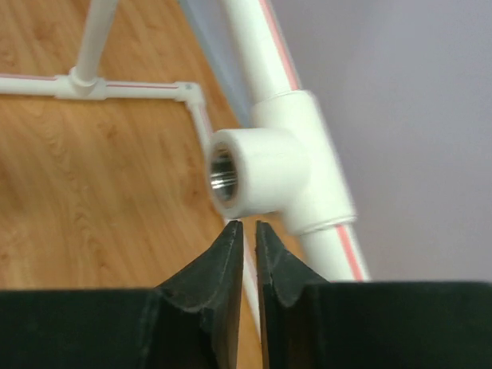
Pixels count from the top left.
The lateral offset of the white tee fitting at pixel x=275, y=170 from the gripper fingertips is 1.5 centimetres to the right.
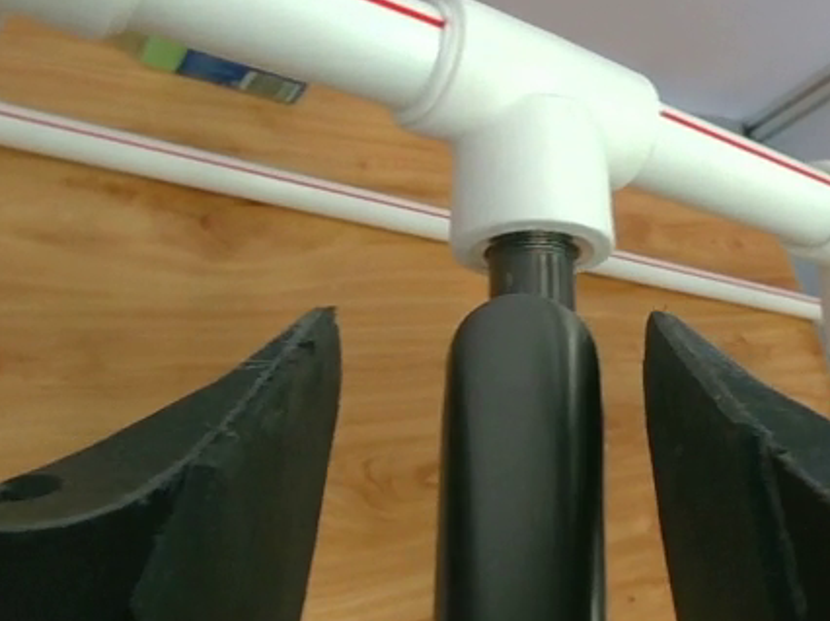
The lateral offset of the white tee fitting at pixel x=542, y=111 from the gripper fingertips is 1.1 centimetres to the right.
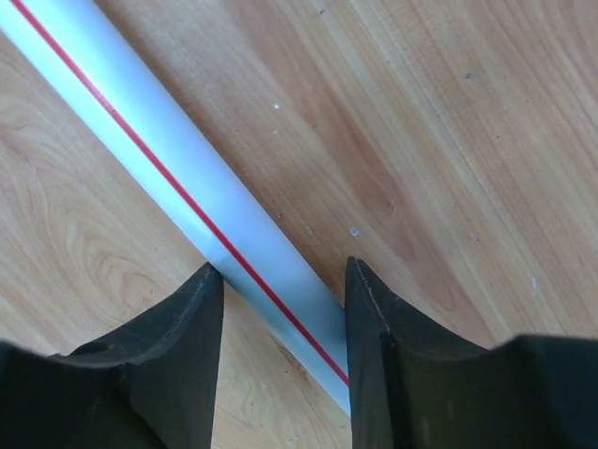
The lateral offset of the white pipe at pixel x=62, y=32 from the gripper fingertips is 5.3 centimetres to the left.
